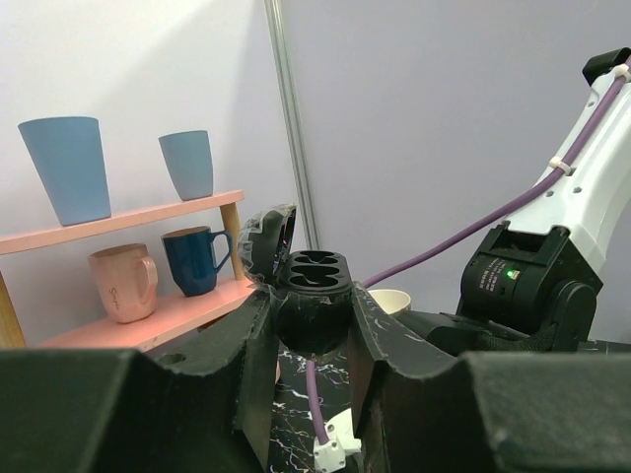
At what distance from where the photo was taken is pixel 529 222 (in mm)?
286

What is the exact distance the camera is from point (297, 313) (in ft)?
0.371

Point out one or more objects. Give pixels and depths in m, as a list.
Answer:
- black charging case (314, 271): 0.131 m

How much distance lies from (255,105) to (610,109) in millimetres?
804

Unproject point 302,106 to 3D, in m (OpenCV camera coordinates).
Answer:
(-0.039, -0.357, 1.028)

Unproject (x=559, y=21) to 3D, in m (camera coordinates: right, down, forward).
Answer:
(0.416, -0.376, 0.652)

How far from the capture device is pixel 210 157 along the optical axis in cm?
64.1

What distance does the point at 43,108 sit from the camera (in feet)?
2.030

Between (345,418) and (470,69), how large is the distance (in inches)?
27.93

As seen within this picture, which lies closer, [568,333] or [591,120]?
[568,333]

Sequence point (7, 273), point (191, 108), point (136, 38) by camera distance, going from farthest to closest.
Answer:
point (191, 108) > point (136, 38) > point (7, 273)

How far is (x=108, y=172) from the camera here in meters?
0.695

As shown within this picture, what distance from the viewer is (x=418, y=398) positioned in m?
0.048

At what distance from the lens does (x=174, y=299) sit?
67.6 centimetres

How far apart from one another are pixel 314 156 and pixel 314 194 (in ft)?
0.349

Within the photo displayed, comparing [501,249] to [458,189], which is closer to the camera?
[501,249]

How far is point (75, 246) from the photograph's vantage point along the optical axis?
0.654 meters

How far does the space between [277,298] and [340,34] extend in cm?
94.1
